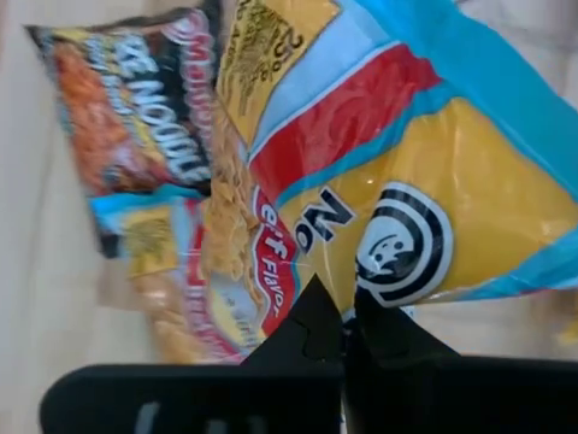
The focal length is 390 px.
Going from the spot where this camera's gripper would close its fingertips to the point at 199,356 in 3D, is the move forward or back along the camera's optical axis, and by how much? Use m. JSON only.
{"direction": "forward", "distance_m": 0.103}

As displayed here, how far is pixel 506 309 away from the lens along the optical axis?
27.4cm

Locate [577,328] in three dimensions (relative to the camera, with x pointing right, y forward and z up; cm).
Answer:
(19.1, 25.1, -7.4)

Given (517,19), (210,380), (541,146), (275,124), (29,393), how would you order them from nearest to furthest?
(210,380) < (541,146) < (275,124) < (29,393) < (517,19)

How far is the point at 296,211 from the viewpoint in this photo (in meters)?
0.093

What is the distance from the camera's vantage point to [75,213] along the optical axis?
25.9cm

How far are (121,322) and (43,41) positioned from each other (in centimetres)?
17.7

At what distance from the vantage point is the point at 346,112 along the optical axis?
85 millimetres

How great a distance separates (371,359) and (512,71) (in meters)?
0.065

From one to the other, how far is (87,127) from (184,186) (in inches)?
2.49

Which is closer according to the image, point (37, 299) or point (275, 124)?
point (275, 124)

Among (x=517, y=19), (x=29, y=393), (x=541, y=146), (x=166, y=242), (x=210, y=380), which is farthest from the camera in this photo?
(x=517, y=19)

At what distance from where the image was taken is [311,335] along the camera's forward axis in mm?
67

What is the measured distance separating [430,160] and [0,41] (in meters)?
0.306

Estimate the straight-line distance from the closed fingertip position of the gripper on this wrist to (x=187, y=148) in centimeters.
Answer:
14.7

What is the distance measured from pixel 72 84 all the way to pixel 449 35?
8.23 inches

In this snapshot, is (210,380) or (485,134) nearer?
(210,380)

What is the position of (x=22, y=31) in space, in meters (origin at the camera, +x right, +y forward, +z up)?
(-0.179, 0.261, 0.124)

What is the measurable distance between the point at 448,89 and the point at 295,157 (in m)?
0.036

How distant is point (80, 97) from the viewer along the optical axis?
217mm

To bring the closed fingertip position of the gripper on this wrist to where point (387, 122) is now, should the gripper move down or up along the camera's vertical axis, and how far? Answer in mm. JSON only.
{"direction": "up", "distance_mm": 39}

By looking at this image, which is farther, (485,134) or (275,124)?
(275,124)

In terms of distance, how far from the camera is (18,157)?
25.8 cm

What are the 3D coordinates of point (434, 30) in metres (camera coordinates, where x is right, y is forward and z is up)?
(0.031, 0.082, 0.039)

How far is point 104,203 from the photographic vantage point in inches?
9.01

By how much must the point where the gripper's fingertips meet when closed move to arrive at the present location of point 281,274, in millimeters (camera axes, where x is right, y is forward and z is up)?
(-14, 5, 3)

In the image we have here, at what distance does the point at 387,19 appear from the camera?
83 millimetres
